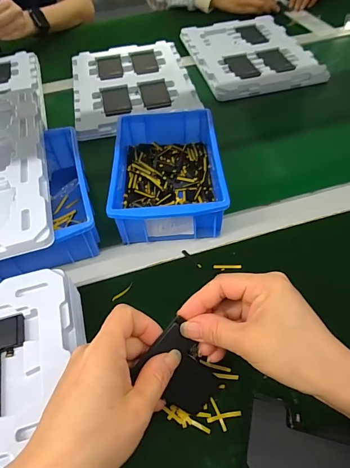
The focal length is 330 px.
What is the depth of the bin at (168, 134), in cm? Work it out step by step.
Opposite edges: (168, 112), (168, 240)
Physical size ~ 17.0 cm
Size in pixels = 240 - 112 = 128 px
Distance = focal length * physical size / size in pixels = 330 * 17.0 / 128 = 43.8 cm
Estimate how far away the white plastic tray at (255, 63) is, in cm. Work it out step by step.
Opposite edges: (180, 33), (329, 78)
Physical size ~ 33.3 cm
Size in pixels = sqrt((329 - 180)**2 + (78 - 33)**2) = 156 px
Distance = focal length * physical size / size in pixels = 330 * 33.3 / 156 = 70.4 cm
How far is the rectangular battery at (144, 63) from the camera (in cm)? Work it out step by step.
Opposite edges: (132, 65), (156, 60)
Physical size ~ 5.1 cm
Size in pixels = sqrt((156 - 132)**2 + (65 - 60)**2) = 25 px
Distance = focal length * physical size / size in pixels = 330 * 5.1 / 25 = 67.3 cm
